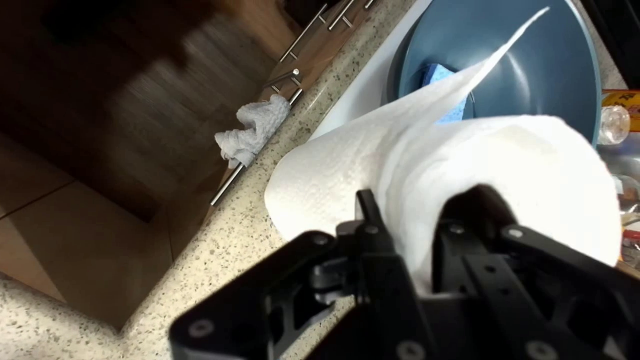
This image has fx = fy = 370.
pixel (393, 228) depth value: 0.143m
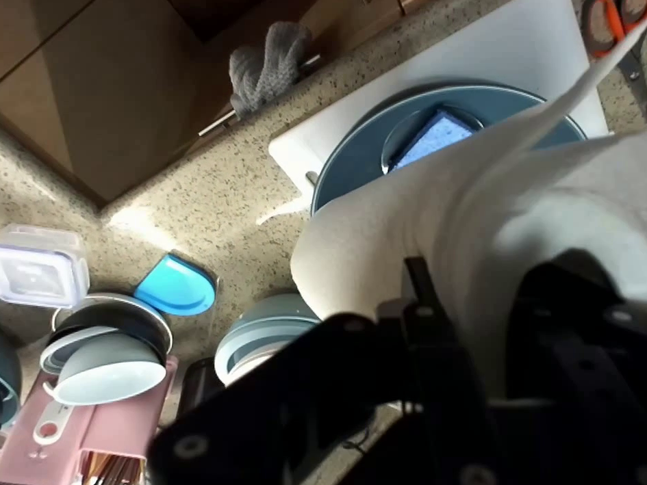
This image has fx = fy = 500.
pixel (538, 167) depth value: 0.150m
